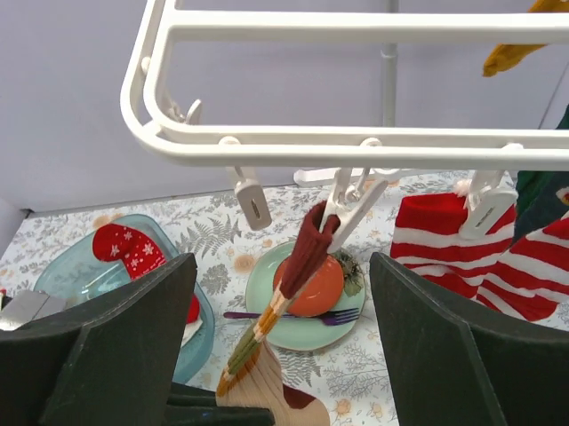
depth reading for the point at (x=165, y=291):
11.2 cm
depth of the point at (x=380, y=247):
61.3 cm
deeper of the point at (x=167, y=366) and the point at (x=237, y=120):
The point at (x=237, y=120)
